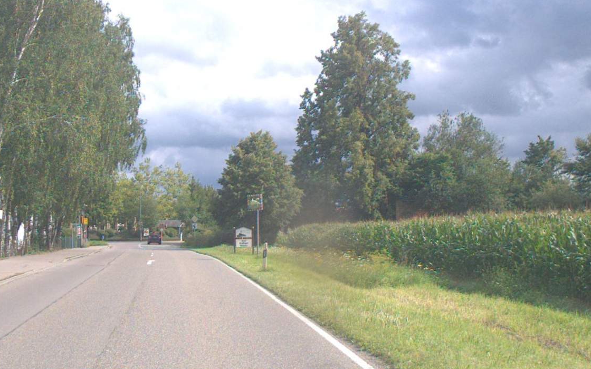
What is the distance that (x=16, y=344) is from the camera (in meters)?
10.7

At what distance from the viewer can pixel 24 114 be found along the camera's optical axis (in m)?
35.7

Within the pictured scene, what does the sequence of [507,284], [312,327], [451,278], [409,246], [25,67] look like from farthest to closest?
[25,67] → [409,246] → [451,278] → [507,284] → [312,327]

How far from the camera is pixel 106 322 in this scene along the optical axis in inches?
517

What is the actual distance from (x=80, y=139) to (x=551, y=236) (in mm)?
23030

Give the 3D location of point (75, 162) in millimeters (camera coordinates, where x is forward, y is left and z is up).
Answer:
(37917, 9955, 970)

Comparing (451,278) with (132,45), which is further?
(132,45)

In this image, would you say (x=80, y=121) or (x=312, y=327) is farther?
(x=80, y=121)

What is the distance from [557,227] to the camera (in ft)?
70.2

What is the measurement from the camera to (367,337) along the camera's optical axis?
11.3 meters

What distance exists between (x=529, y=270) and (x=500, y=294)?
1.70 m

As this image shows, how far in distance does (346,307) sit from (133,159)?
44724 mm

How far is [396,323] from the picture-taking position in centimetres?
1289

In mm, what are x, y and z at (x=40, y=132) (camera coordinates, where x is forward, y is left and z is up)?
(37362, 11354, 2235)

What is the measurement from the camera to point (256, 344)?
10901mm

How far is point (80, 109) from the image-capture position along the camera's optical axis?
1468 inches

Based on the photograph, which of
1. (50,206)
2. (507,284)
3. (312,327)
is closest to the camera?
(312,327)

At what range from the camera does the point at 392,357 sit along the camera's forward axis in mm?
9969

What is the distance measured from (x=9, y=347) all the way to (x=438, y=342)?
531 centimetres

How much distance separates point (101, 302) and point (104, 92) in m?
25.9

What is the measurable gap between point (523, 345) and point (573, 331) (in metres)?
2.60

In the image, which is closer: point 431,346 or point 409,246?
point 431,346

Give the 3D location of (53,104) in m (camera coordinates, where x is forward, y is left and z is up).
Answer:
(37.39, 10.78, 3.44)
